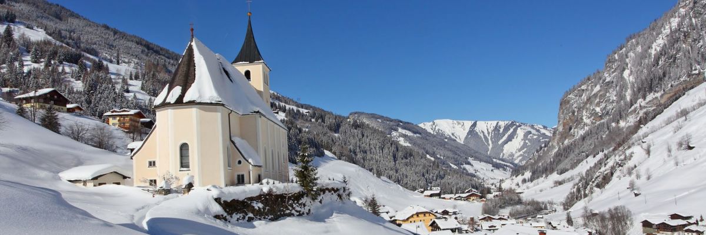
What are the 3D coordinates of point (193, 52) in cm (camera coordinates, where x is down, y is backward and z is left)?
(-439, -3444, 1078)

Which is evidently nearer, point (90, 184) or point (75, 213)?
point (75, 213)

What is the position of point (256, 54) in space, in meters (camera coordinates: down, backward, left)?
(-6.63, -53.50, 10.13)

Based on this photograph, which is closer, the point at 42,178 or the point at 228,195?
the point at 228,195

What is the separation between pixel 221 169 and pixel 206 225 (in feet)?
40.0

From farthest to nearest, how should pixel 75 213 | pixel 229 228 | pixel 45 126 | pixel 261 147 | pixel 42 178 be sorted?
pixel 45 126, pixel 261 147, pixel 42 178, pixel 229 228, pixel 75 213

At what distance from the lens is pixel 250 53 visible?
53625 mm

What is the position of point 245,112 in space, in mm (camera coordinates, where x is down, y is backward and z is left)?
(-398, -38188, 8113)

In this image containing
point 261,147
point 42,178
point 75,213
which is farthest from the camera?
point 261,147

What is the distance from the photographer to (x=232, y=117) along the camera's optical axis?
119 ft

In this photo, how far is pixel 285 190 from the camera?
101 feet

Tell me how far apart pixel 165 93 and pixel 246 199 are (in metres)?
11.7

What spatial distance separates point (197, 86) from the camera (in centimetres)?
3341

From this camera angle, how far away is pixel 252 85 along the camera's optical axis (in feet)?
171

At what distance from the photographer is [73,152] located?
43.8 meters

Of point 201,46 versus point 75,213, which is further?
point 201,46

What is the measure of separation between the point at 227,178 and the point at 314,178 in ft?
19.3

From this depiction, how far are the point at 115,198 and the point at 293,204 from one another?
10090 millimetres

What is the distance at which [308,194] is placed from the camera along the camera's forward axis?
112 feet

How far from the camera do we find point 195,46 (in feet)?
114

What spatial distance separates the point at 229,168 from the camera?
33.2 m

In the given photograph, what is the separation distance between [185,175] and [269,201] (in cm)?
695

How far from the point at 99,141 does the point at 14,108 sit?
679 inches
